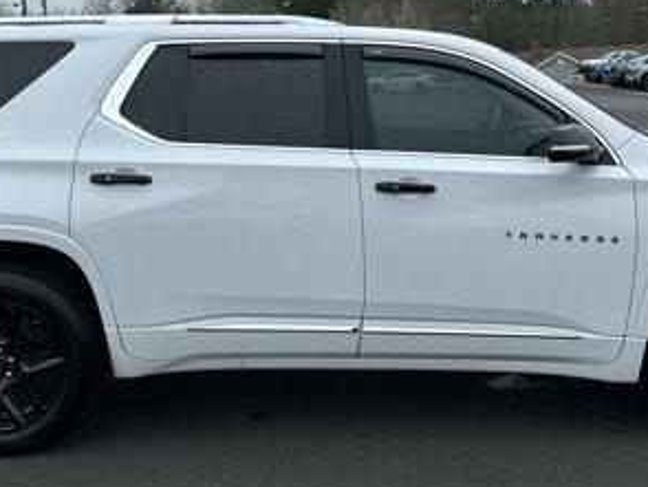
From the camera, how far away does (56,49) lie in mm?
4428

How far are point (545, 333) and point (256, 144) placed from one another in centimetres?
143

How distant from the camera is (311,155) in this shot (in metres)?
4.22

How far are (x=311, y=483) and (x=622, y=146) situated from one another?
1884 millimetres

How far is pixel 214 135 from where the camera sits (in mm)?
4291

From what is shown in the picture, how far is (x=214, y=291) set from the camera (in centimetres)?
425

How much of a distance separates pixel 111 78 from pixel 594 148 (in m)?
2.05

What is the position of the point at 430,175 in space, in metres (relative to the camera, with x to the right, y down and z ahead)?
(0.44, -0.28, 4.15)

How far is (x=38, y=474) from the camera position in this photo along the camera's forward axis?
13.9ft

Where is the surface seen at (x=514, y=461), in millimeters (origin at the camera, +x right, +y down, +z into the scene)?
(786, 895, 4248)

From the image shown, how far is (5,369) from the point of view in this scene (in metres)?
4.40

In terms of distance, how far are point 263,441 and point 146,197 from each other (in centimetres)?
119

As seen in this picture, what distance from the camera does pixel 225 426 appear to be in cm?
471

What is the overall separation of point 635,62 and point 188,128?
5821cm

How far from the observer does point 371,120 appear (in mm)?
4292

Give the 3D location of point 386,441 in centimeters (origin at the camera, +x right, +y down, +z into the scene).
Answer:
(27, 85, 448)

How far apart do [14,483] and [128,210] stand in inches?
45.9

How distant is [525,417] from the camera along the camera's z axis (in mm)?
4750
